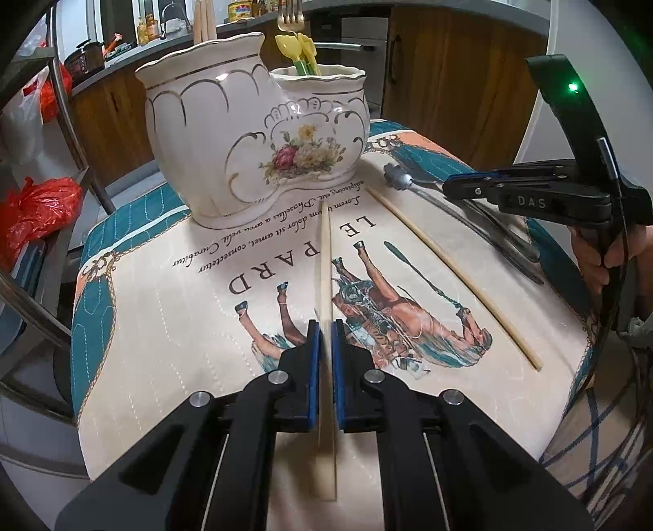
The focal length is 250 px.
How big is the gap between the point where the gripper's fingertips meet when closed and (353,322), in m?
0.02

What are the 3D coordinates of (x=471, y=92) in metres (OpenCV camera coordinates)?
(0.313, -0.370, 0.362)

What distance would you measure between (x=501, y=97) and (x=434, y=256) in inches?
17.82

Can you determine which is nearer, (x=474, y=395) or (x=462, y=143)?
(x=474, y=395)

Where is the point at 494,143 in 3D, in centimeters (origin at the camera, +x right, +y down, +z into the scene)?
(35.9, -26.3, 38.8)

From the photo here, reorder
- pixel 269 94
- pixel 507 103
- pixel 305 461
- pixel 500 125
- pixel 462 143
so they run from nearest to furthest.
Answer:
pixel 305 461, pixel 269 94, pixel 507 103, pixel 500 125, pixel 462 143

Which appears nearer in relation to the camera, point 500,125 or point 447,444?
point 447,444

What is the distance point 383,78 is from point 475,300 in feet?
2.21

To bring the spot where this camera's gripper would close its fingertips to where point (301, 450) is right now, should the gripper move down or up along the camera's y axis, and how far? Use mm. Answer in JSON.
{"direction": "down", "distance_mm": 48}

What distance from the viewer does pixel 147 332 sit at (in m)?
0.12

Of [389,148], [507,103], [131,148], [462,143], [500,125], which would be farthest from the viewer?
[131,148]

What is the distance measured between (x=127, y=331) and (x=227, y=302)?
0.247 ft

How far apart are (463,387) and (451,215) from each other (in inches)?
5.42

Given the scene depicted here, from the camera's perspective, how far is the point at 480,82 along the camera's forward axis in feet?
1.07

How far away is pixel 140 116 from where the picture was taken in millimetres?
918

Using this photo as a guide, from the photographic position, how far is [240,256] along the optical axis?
0.16 metres

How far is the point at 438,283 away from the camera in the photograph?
0.15 metres

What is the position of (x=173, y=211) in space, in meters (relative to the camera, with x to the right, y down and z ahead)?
(-0.132, -0.050, 0.190)

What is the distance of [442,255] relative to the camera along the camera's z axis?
0.16 metres

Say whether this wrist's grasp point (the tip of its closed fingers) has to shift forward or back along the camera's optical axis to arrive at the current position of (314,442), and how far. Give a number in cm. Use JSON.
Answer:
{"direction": "back", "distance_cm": 3.6}

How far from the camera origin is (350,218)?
0.18 metres

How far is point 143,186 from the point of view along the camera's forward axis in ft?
3.78

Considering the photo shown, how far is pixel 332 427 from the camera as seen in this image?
0.10m

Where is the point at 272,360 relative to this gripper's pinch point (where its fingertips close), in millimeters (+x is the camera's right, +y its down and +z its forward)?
(-26, 12, -11)

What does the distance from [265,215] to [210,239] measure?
0.05 m

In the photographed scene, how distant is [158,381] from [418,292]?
162mm

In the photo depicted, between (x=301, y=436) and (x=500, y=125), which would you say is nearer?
(x=301, y=436)
